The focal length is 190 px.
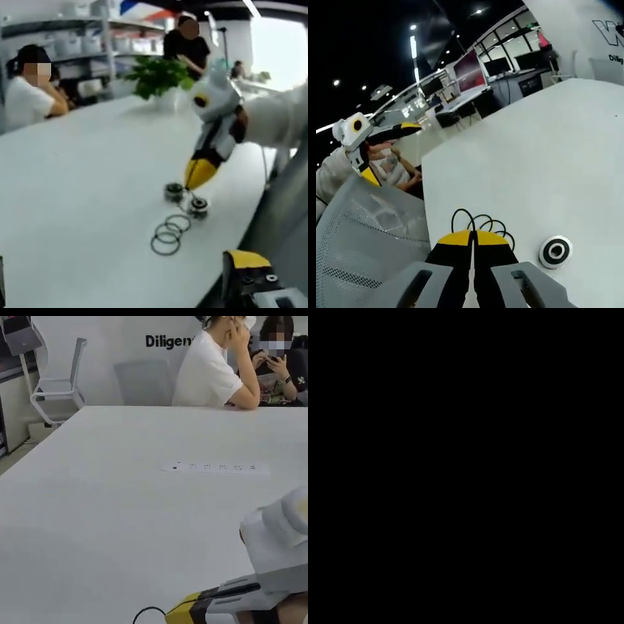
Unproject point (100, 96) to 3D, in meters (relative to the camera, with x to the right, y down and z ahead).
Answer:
(-0.719, -0.809, 2.540)

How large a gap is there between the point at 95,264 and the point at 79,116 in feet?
3.08

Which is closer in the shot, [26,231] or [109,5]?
[26,231]

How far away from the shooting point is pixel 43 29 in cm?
184.2

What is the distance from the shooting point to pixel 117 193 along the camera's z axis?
39.4 centimetres

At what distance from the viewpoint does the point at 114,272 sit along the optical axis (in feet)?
0.75

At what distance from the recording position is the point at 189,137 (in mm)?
669

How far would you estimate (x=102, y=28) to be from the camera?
8.220 ft

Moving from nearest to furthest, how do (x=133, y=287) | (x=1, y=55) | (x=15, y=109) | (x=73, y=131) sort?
(x=133, y=287)
(x=73, y=131)
(x=15, y=109)
(x=1, y=55)

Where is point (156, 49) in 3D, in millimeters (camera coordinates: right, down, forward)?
(138, -1847, 3095)

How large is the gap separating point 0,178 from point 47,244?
34.6 centimetres

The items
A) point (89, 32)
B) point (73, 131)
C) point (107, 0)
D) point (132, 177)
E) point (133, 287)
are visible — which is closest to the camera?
point (133, 287)

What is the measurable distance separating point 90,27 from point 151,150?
2740 millimetres

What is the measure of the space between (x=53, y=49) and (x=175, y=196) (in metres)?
2.28

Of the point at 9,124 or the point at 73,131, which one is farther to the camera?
the point at 9,124

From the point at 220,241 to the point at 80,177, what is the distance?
13.67 inches

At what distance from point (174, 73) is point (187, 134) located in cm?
36.4

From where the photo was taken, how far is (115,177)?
44.9 cm

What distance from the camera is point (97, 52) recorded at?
219.4cm

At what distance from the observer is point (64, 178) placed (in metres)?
0.44

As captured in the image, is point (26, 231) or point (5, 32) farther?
point (5, 32)

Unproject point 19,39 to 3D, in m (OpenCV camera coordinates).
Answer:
(-1.646, -1.586, 1.784)

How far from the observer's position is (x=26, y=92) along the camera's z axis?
89.7 cm
